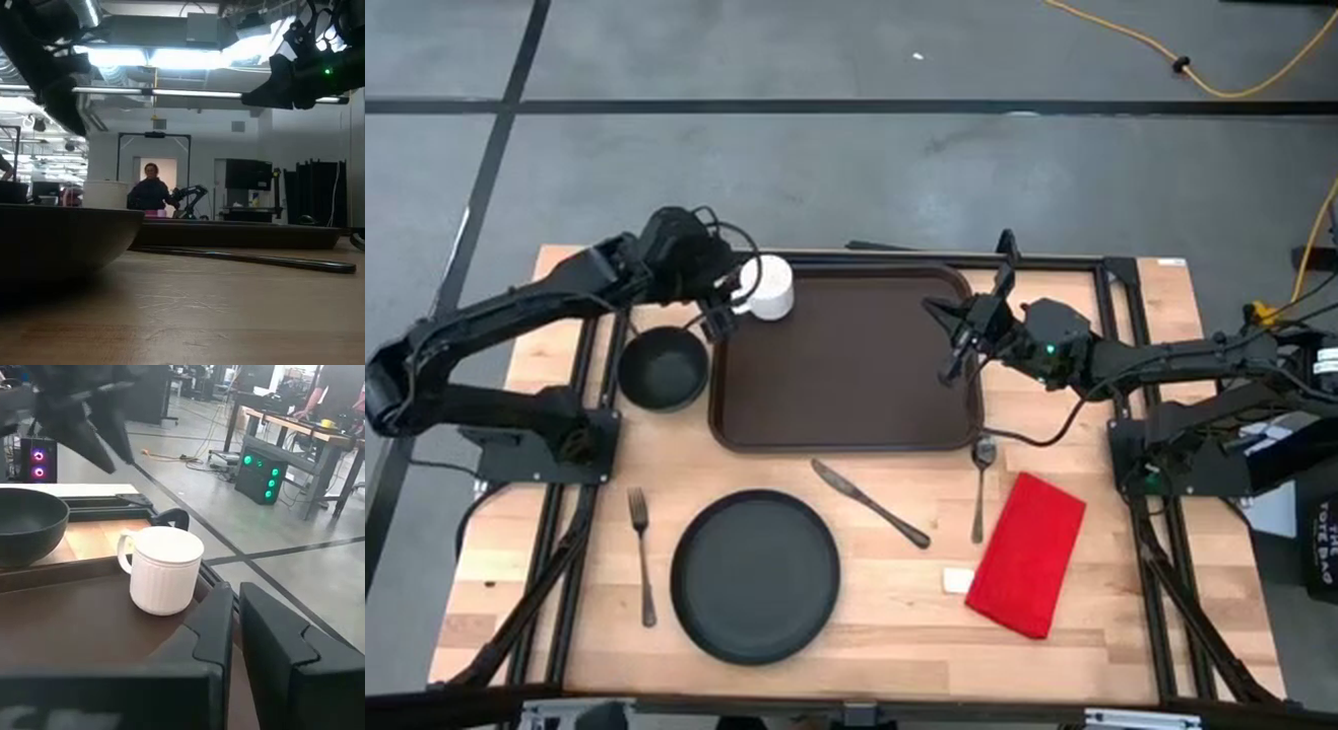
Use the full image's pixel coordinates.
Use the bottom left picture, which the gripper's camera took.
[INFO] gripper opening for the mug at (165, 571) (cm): 9.0
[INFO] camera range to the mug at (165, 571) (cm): 38.6
